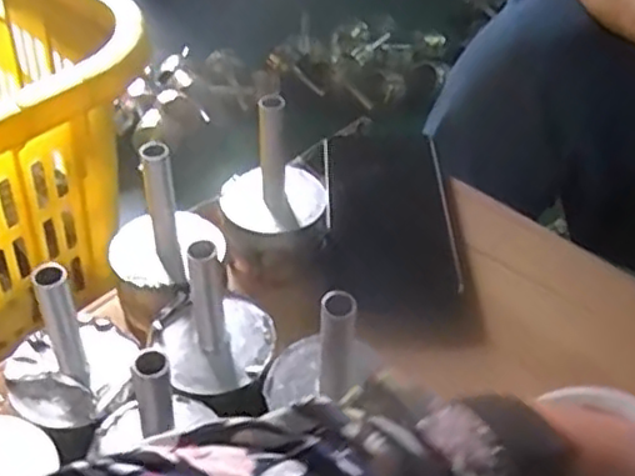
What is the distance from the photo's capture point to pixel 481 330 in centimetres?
41.9

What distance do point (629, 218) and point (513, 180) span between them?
0.08 m

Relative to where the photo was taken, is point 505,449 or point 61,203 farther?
point 61,203

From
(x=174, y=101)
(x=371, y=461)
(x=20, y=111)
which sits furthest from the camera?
(x=174, y=101)

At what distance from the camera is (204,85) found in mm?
1147

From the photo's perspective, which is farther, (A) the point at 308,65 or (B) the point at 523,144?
(A) the point at 308,65

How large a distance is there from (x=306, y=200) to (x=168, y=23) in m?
1.09

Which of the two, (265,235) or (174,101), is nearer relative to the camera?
(265,235)

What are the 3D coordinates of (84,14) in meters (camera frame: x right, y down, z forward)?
(-0.203, -0.195, 0.658)

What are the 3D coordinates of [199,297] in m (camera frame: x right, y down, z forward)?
(-0.053, 0.027, 0.340)

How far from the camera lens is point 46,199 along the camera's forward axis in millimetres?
597

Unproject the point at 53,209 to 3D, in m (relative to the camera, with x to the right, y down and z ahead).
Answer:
(-0.214, -0.023, 0.609)

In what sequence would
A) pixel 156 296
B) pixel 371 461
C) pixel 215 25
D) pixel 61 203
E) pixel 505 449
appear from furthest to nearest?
pixel 215 25, pixel 61 203, pixel 156 296, pixel 505 449, pixel 371 461

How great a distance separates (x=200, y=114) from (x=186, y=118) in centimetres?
2.2

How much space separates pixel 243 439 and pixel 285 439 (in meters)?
0.01

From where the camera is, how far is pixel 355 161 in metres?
0.52

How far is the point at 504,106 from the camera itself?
53.1 cm

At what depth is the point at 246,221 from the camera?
433 millimetres

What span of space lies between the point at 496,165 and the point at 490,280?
12.0cm

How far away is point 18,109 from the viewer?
1.659 ft

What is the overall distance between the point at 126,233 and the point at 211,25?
1.05m

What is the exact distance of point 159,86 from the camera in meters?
1.13

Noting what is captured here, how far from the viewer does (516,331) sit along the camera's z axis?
1.400ft
